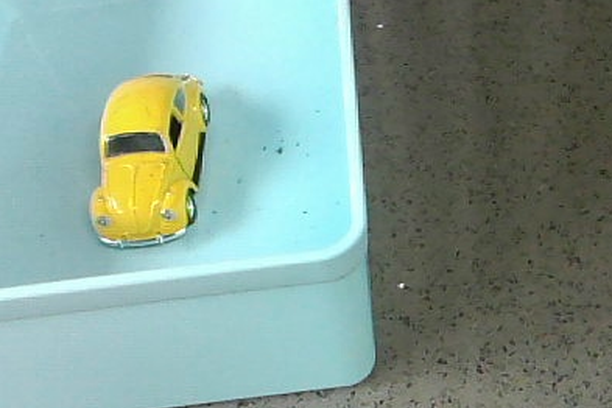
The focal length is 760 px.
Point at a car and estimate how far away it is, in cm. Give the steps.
Location: (156, 114)
Edge pixels: (137, 244), (161, 75)
Apparent size = sqrt((161 - 137)**2 + (244 - 75)**2) = 171 px
Physical size ~ 8.8 cm
Distance from the camera = focal length * physical size / apparent size = 760 * 8.8 / 171 = 39.1 cm
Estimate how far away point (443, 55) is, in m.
0.44
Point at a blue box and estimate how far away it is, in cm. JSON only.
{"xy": [31, 323], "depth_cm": 24.9}
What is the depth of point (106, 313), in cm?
24.8
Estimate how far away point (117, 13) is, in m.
0.49
